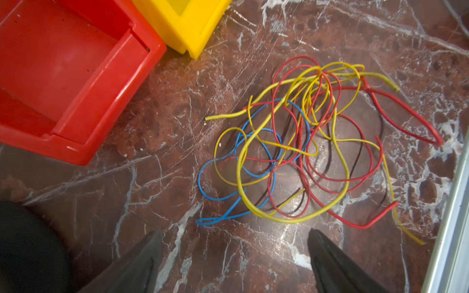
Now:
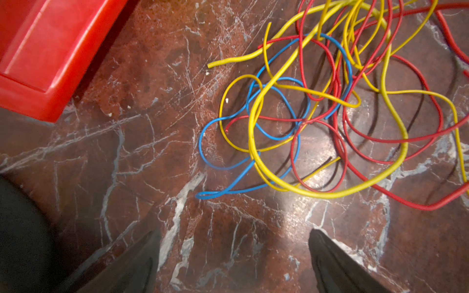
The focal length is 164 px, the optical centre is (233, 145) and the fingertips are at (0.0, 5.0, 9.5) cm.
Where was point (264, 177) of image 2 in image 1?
[248, 206]
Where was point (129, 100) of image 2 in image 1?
[142, 144]
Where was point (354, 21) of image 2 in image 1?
[310, 90]
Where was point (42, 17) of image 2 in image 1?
[88, 94]
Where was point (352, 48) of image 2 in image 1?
[309, 110]
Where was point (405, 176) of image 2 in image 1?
[352, 202]
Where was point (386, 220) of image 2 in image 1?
[341, 237]
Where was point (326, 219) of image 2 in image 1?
[296, 237]
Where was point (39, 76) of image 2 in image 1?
[81, 133]
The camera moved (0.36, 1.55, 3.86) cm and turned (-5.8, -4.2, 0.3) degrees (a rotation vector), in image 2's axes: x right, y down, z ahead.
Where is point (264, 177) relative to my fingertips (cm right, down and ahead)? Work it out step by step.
Same point in image 1: (248, 206)
Lens distortion: small, but non-square pixels can throw off triangulation
Depth by eye ≈ 12.3 cm
Right of the camera ≈ 2.3 cm
Down from the camera ≈ 2.2 cm
Offset = (right, down, depth) - fingertips = (2.3, 2.2, 12.3) - (0.0, 5.0, 9.5) = (2.3, -2.8, 2.8) cm
Is that point where the fingertips would close? no
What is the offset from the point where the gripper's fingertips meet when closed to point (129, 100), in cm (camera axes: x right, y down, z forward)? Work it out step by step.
Same point in image 1: (142, 144)
Lens distortion: small
Without the rotation = (142, 144) rotated by (5.8, 4.2, -0.3) degrees = (157, 128)
Disparity in x = 157 - 129 = 28 px
Pixels from centre = 157 - 233 = -76 px
Depth = (focal length × move right - pixels from centre × move ahead) / disparity = (164 × 0.36 - (-76) × 3.86) / 28 = (59.04 - (-293.36)) / 28 = 352.4 / 28 = 12.6 cm
Right of the camera ≈ -8.0 cm
Down from the camera ≈ -3.2 cm
Offset = (right, down, depth) - fingertips = (-8.0, -3.2, 12.6) - (0.0, 5.0, 9.5) = (-8.0, -8.2, 3.1) cm
Is that point where the fingertips would close? no
